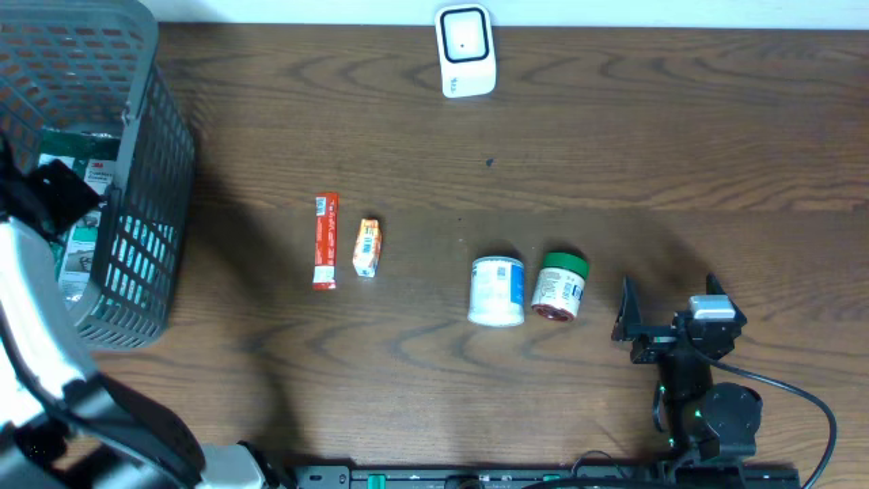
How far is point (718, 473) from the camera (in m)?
0.647
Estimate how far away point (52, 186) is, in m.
0.671
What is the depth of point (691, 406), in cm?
62.4
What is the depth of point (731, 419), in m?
0.592
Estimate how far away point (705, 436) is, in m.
0.615
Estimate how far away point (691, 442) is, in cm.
65.5
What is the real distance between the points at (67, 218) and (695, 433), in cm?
70.5
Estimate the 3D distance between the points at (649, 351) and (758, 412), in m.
0.135
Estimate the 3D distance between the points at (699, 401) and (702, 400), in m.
0.005
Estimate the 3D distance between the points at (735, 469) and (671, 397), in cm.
9.5
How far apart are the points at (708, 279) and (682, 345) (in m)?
0.112
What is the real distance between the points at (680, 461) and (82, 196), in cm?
70.6
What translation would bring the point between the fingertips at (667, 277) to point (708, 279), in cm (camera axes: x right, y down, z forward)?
4.8, 0.1, -0.6
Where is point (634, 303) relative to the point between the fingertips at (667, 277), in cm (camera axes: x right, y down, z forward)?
-5.3, 2.8, -3.8
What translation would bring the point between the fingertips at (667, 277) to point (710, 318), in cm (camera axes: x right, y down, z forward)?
5.1, 4.9, -0.7
